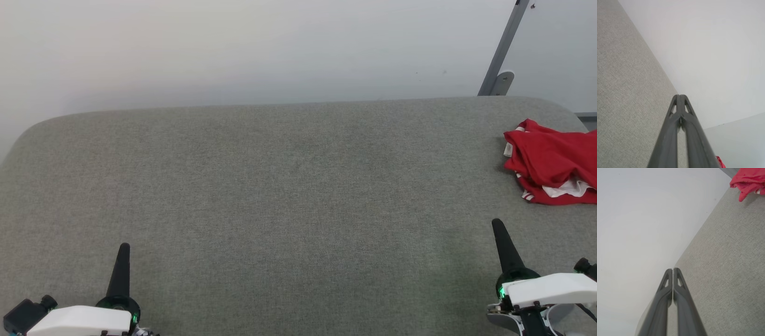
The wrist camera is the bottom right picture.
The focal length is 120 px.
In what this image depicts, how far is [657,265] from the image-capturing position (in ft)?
2.25

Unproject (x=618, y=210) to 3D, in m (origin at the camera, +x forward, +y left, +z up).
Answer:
(0.501, 0.285, 0.190)

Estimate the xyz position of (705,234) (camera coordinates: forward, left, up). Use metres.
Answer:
(0.359, -0.074, 0.053)

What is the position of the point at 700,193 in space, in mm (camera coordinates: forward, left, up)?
(542, -91, 270)

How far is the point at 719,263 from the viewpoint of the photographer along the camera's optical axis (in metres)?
0.25

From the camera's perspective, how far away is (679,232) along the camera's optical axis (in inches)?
24.13

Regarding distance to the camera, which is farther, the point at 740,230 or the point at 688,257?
the point at 688,257

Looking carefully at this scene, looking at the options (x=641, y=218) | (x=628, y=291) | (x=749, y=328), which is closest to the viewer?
(x=749, y=328)

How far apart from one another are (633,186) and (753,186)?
1.467ft

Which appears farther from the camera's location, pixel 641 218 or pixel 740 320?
pixel 641 218

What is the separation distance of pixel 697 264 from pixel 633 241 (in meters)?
0.41

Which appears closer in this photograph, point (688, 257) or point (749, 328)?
point (749, 328)

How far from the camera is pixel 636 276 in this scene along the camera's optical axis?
0.70 meters

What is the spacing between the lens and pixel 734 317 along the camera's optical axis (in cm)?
18.0

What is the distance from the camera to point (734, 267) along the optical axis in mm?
214

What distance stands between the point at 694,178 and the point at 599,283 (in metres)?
0.80

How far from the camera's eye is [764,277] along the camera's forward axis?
0.17 m

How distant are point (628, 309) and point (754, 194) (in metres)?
0.98

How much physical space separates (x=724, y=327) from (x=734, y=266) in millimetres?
102

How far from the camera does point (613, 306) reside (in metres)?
0.80

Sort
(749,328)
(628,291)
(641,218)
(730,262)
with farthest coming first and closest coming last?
(628,291) > (641,218) > (730,262) > (749,328)

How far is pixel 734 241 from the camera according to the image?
0.794 ft

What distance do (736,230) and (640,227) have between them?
0.46 meters
